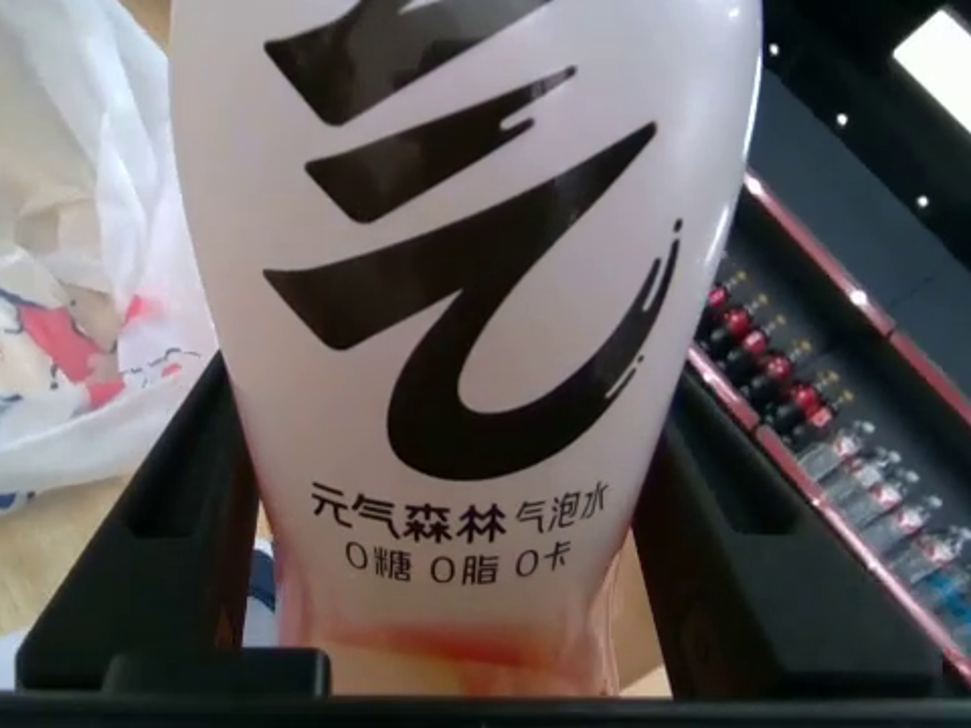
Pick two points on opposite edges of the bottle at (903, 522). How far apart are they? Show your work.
True span ≈ 21.5 cm
Opposite edges: (868, 545), (940, 500)
Apparent span = √((940 - 868)² + (545 - 500)²) = 85 px
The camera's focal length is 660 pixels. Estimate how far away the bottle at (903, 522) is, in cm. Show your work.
Depth = focal length · true span / apparent span = 660 · 21.5 / 85 = 166.9 cm
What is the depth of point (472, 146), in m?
0.058
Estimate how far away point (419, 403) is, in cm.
7.1
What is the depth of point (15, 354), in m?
0.296
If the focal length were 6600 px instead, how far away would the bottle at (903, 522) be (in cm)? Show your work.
Depth = focal length · true span / apparent span = 6600 · 21.5 / 85 = 1669.4 cm
